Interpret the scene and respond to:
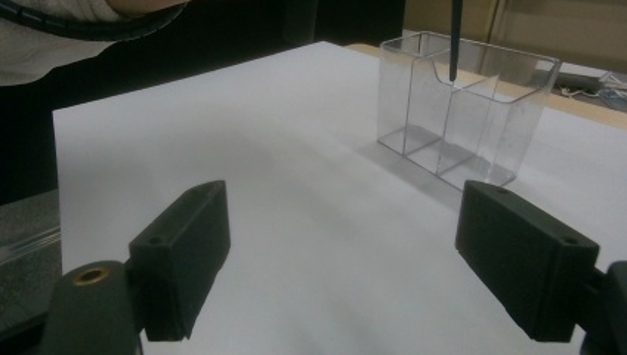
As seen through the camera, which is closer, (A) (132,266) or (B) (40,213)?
(A) (132,266)

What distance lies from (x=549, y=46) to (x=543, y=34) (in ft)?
0.198

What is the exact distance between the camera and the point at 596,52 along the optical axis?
1.353 m

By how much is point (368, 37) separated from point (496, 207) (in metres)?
1.281

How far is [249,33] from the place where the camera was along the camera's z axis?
3.306 ft

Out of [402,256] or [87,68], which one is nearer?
[402,256]

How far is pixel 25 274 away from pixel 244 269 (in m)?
1.242

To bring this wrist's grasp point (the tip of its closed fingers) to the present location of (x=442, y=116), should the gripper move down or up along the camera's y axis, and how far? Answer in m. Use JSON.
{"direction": "up", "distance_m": 0.056}

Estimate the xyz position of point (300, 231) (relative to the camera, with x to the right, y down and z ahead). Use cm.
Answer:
(-0.9, 4.2, 25.0)

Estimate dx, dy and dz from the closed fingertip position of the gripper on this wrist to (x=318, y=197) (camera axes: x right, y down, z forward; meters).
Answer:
(-0.004, 0.011, 0.169)

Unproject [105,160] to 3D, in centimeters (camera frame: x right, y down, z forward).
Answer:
(-22.8, -1.8, 35.1)

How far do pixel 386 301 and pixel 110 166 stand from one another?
310 mm

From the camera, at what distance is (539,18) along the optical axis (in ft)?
4.677

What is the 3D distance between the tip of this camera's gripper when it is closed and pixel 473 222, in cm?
4.3

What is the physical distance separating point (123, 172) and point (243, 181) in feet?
0.432

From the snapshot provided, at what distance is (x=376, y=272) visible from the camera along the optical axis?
21.6 cm

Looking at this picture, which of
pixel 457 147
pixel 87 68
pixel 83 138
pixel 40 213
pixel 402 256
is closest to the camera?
pixel 402 256

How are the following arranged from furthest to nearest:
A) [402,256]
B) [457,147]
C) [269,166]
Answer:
[269,166] → [457,147] → [402,256]

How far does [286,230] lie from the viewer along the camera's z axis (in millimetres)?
253

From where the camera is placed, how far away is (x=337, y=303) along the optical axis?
0.657ft

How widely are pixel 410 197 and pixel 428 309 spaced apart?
10.3 centimetres

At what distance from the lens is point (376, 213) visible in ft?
0.855

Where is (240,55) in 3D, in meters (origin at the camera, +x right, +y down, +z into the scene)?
(-0.234, -0.392, 1.032)

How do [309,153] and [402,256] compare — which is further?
[309,153]

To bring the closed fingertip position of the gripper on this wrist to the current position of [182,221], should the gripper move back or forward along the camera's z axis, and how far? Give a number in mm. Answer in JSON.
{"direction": "back", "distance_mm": 41}

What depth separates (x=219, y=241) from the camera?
8.7 cm

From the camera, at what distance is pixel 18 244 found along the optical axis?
114.8cm
